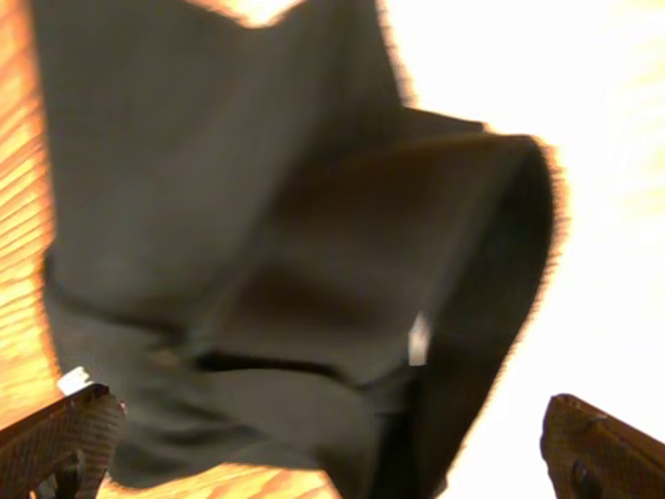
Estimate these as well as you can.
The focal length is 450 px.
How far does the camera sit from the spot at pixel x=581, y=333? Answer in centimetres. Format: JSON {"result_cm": 22.2}
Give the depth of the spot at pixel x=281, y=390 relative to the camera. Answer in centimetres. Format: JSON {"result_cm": 22.5}
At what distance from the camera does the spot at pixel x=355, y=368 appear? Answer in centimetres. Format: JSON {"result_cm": 21.8}
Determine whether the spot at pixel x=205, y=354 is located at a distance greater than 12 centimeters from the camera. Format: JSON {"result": true}
